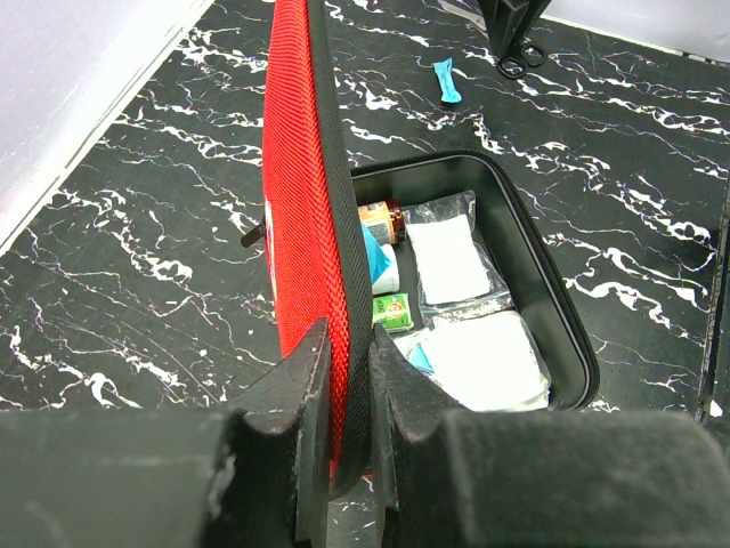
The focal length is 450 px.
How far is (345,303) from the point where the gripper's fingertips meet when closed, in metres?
0.032

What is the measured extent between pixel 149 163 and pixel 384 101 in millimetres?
293

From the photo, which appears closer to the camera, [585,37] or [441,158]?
[441,158]

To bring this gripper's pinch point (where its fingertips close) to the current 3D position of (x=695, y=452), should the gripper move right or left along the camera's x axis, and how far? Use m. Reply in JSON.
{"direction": "right", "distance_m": 0.026}

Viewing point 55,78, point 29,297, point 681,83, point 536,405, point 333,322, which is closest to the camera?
point 333,322

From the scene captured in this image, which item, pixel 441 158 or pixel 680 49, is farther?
pixel 680 49

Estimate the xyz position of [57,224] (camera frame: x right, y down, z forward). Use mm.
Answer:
(-330, -58, 488)

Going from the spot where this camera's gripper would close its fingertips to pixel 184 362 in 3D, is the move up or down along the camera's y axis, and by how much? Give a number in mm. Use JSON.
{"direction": "down", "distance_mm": 63}

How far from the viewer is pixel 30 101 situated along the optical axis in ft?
1.563

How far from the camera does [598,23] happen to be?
60.5 cm

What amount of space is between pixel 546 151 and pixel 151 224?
1.508 feet

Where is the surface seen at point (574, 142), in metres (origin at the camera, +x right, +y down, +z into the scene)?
(0.259, -0.161, 0.529)

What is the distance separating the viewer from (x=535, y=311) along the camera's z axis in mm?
386

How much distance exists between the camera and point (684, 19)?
1.914ft

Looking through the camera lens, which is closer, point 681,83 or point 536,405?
point 536,405

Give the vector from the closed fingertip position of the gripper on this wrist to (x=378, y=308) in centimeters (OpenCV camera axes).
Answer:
(2.1, 1.0, 26.5)

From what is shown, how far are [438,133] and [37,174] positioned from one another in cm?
46.8

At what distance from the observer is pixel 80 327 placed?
0.440 m

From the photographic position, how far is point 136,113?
551 millimetres

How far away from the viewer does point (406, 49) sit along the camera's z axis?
0.592 metres

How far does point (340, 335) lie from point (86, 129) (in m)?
0.567

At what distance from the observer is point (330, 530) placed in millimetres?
369

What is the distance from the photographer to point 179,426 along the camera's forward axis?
1.31 inches

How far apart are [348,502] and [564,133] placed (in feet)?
1.553

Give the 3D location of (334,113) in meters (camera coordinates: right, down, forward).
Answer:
(-0.008, -0.056, 0.153)

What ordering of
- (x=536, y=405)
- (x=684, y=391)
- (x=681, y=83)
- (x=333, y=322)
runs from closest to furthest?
(x=333, y=322) < (x=536, y=405) < (x=684, y=391) < (x=681, y=83)

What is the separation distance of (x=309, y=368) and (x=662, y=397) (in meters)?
0.436
